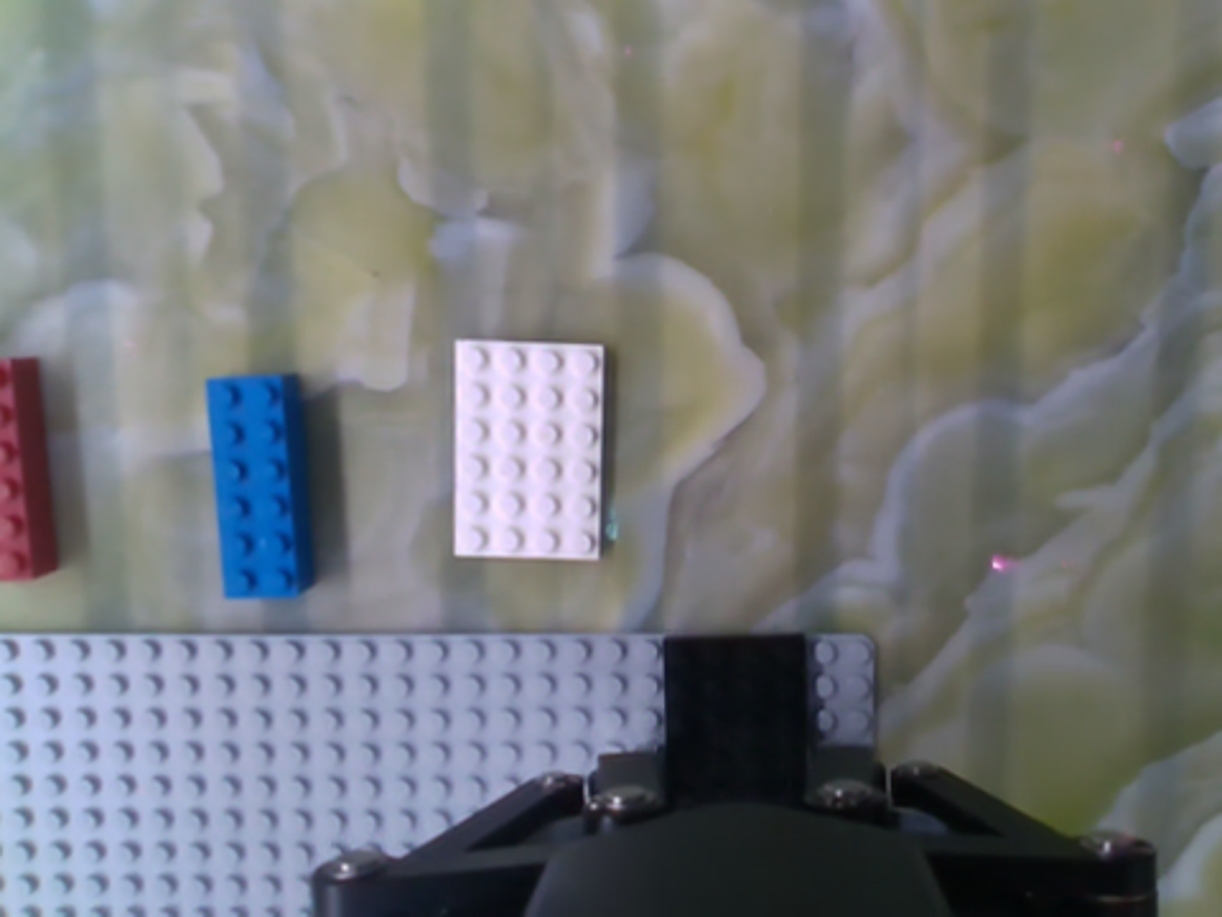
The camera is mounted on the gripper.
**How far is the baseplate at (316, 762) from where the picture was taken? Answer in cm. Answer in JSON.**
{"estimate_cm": 26.2}

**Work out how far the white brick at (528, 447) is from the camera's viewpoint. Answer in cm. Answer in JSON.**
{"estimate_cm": 25.1}

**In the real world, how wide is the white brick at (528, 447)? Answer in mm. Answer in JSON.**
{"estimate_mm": 33}

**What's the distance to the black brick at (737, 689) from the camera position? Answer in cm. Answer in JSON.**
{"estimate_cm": 25.0}

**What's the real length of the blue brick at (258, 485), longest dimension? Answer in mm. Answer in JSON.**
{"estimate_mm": 47}

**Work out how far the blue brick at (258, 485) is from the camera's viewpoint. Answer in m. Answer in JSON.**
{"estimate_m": 0.245}

